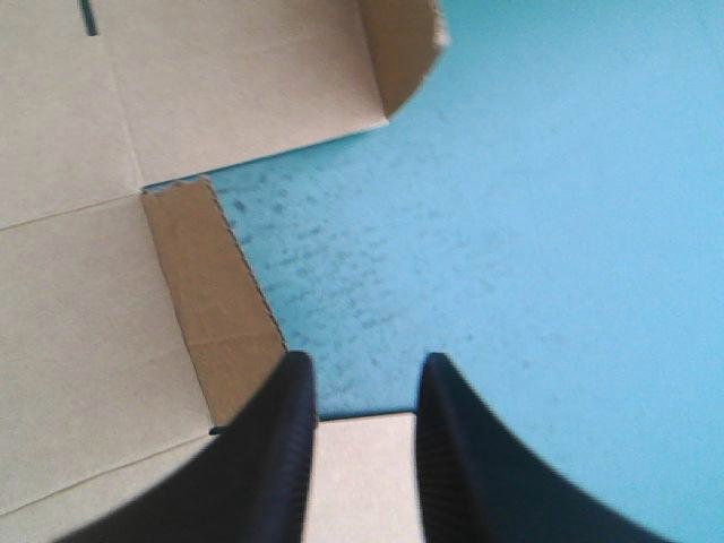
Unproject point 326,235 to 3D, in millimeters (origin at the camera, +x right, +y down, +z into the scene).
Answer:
(-15, -4, 244)

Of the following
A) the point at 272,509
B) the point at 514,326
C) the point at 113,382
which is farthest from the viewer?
the point at 514,326

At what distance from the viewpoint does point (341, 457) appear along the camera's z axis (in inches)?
9.63

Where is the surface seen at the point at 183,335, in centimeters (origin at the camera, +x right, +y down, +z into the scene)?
(-7.1, 3.6, 22.6)

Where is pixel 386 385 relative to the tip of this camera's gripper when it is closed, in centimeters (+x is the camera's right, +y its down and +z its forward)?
(1.0, 3.1, 12.9)

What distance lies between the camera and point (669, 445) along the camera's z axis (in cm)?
29.5

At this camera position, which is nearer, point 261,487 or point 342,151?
point 261,487

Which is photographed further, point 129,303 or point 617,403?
point 617,403

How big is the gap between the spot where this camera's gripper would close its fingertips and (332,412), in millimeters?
129

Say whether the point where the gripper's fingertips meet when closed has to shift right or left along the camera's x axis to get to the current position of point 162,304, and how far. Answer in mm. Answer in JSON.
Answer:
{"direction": "left", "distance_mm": 80}

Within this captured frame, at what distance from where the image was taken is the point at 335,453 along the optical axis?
0.24 metres

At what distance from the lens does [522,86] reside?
273mm

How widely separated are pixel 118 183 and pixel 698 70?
0.967 ft

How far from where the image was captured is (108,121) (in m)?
0.22

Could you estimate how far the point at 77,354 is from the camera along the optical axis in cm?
21.4

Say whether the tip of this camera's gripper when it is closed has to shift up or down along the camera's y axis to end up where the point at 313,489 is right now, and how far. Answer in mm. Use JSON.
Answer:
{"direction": "down", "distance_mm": 73}

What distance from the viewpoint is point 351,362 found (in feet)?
0.81

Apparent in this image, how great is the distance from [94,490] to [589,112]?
0.28m

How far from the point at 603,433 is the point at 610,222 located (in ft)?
0.35

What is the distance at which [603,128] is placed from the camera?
0.29 m

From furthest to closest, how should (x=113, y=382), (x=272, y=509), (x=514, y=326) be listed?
(x=514, y=326)
(x=113, y=382)
(x=272, y=509)

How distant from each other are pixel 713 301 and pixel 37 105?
33.4 cm

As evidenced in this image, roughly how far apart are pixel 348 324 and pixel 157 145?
0.356ft

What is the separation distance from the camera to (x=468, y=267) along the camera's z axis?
264 mm

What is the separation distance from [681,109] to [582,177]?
70 mm

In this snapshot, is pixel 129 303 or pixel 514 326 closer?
pixel 129 303

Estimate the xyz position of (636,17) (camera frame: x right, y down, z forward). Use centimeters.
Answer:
(14.4, -11.9, 29.4)
